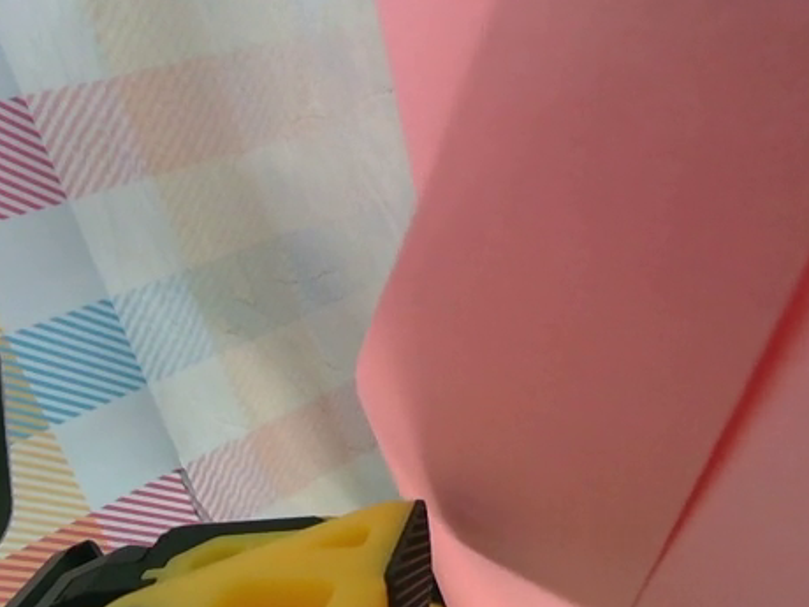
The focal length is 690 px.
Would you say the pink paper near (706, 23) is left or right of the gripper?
right
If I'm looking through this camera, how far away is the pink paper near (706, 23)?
60 mm
